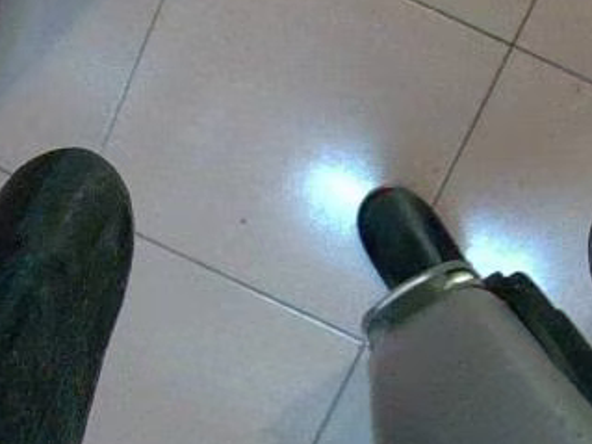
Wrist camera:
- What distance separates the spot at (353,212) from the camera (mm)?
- The camera is 662 mm from the spot at (353,212).
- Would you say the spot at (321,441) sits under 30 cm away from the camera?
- Nope.
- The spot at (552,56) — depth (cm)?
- It's 61.8 cm away.
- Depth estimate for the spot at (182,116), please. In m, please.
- It's 0.659 m away.
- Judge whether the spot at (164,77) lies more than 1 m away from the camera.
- Nope.
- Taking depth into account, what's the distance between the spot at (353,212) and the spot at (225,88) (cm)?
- The distance is about 15.7 cm.
